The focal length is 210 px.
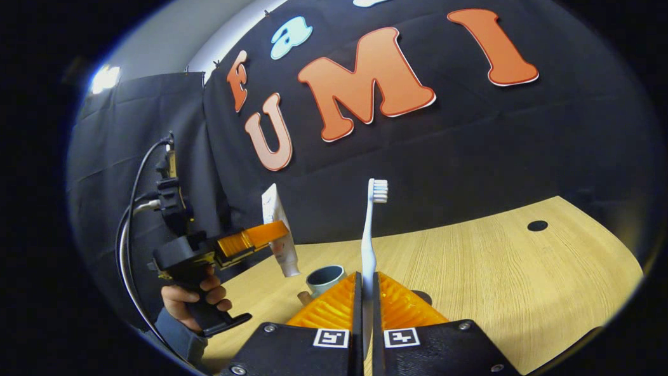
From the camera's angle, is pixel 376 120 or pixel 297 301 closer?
pixel 297 301

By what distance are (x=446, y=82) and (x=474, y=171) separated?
0.833 ft

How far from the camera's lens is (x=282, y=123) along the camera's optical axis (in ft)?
2.143

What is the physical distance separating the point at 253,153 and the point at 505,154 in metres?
0.859

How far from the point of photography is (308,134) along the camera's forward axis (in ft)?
2.005

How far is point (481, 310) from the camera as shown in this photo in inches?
6.77

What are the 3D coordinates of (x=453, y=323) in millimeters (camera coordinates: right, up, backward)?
(48, -68, -58)

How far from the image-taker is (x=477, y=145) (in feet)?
1.234

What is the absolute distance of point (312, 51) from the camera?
19.93 inches

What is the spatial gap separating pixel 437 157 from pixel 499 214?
0.248 m

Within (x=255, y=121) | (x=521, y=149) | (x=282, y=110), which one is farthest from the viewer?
(x=255, y=121)

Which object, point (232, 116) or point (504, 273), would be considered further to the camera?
point (232, 116)

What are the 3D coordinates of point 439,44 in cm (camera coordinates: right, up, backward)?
(23.2, 39.5, -32.0)

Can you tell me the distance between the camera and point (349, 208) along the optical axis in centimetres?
63.1

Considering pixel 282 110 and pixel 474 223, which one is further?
pixel 282 110

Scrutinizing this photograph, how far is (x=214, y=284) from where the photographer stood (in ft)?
0.620

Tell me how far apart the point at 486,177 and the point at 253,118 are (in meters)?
0.832

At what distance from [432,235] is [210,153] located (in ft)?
3.379

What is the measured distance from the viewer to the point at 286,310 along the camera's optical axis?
34.6 cm

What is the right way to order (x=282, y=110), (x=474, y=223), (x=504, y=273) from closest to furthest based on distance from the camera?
(x=504, y=273), (x=474, y=223), (x=282, y=110)

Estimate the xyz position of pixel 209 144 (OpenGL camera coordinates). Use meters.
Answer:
(-0.647, 0.245, -0.886)

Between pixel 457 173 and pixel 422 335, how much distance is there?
468mm

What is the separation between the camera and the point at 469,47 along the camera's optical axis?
28.3 cm
